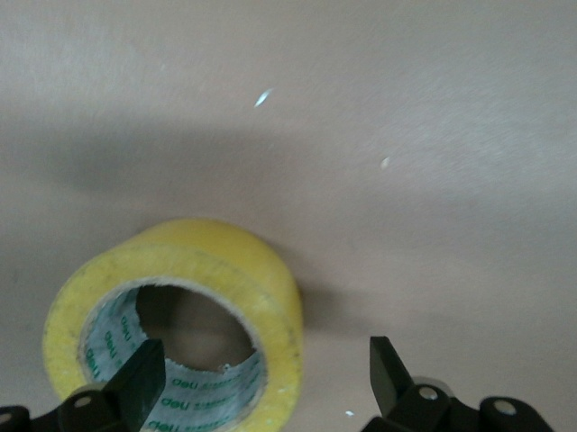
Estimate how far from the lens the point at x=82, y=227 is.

Approximately 7.2 inches

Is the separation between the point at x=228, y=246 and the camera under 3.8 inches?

No

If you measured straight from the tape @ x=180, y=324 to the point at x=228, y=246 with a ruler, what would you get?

Approximately 2.8 inches

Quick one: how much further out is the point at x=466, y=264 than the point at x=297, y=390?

Approximately 1.2 inches

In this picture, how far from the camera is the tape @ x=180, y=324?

Approximately 7.5 inches

